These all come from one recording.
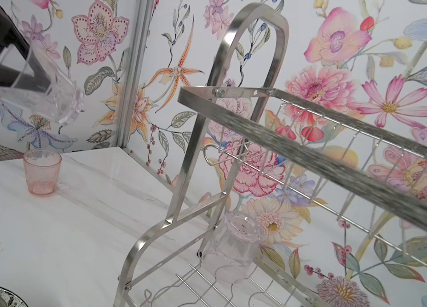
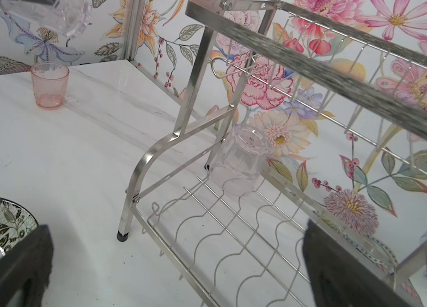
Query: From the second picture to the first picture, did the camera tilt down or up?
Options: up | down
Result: up
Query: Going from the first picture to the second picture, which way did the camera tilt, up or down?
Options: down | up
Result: down
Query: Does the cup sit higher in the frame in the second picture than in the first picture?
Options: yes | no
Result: yes
